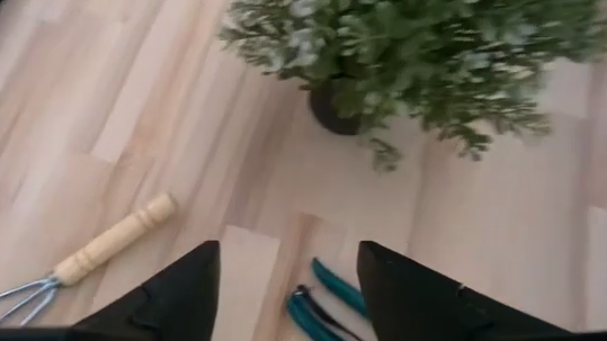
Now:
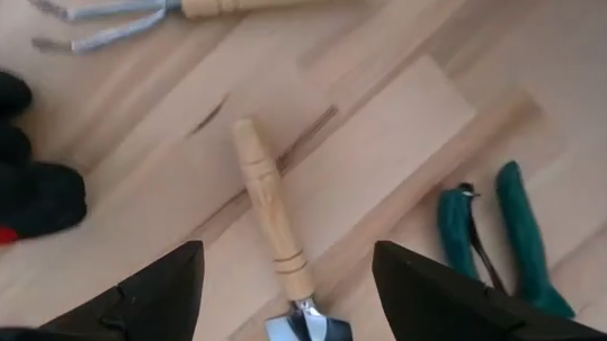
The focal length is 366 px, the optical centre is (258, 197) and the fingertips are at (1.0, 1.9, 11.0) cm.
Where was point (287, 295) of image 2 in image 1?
out of view
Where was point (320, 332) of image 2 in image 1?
out of view
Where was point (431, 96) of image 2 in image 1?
[247, 244]
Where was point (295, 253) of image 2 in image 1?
out of view
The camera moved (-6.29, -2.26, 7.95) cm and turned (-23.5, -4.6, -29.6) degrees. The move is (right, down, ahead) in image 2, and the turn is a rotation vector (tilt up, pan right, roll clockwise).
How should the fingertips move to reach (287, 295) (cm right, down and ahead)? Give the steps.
Match in image 1: out of view, so can't triangulate
Depth ≈ 18.4 cm
Right of the camera = (x - centre x) * depth / focal length = (287 - 258) * 18.4 / 366 = 1.5 cm
Down from the camera = (y - centre y) * depth / focal length = (295 - 197) * 18.4 / 366 = 4.9 cm
Offset = (right, down, depth) - fingertips = (1.5, 4.9, 18.4) - (1.0, 1.9, 11.0) = (0.5, 3.0, 7.4) cm
Between the fingers? no
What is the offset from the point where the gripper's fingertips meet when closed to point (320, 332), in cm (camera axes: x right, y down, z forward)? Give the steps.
Match in image 1: out of view, so can't triangulate
Depth ≈ 18.7 cm
Right of the camera = (x - centre x) * depth / focal length = (320 - 258) * 18.7 / 366 = 3.2 cm
Down from the camera = (y - centre y) * depth / focal length = (332 - 197) * 18.7 / 366 = 6.9 cm
Offset = (right, down, depth) - fingertips = (3.2, 6.9, 18.7) - (1.0, 1.9, 11.0) = (2.2, 5.0, 7.7) cm
Between the fingers? no
